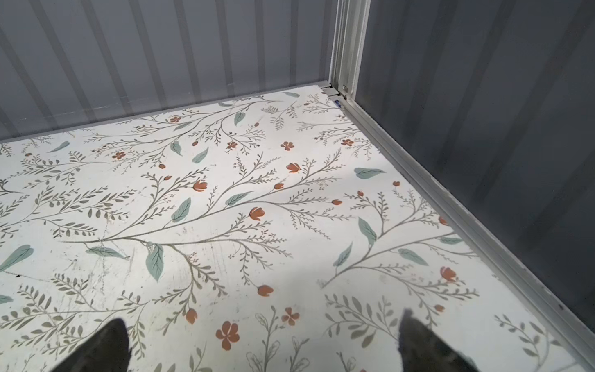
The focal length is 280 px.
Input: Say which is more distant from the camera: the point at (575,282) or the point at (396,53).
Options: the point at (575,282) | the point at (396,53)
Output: the point at (396,53)
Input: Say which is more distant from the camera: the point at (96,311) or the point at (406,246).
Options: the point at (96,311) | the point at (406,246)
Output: the point at (406,246)
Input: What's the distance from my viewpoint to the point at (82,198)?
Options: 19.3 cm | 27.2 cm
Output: 27.2 cm
